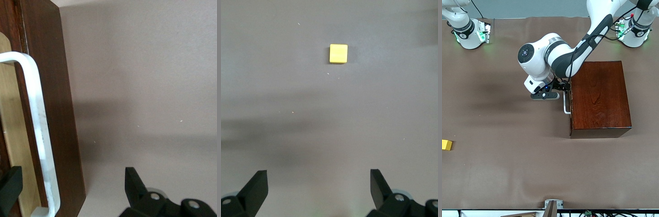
Distance of the white U-shaped handle located at column 40, row 131 from the gripper fingertips? I need it in centimeters. Return JSON.
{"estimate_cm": 5.4}
For the next grasp on the brass plate located at column 6, row 113, shift left or shift right? Return JSON.
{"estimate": "left"}
Robot, how far up or down in your own frame do you need to shift to line up with the brass plate located at column 6, row 113? I need it in centimeters. Return JSON. Count up as positive.
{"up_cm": 6.0}
